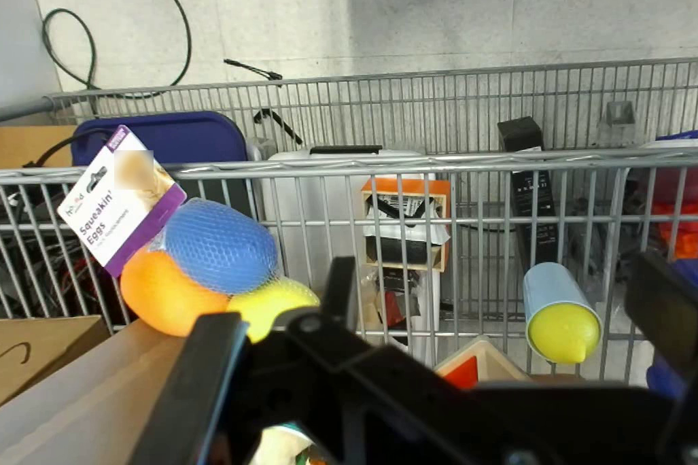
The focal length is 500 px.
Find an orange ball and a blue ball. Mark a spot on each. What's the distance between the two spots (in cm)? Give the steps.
Orange ball: pixel (168, 299), depth ≈ 37.1 cm
Blue ball: pixel (219, 245), depth ≈ 35.1 cm
Difference across the image ≈ 6.1 cm
Depth difference = 37.1 - 35.1 = 2.0 cm
Straight-line distance = √(difference across the image² + depth difference²) = √(6.1² + 2.0²) = 6.4 cm
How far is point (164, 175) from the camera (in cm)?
38.0
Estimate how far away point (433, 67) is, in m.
1.030
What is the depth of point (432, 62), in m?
1.027
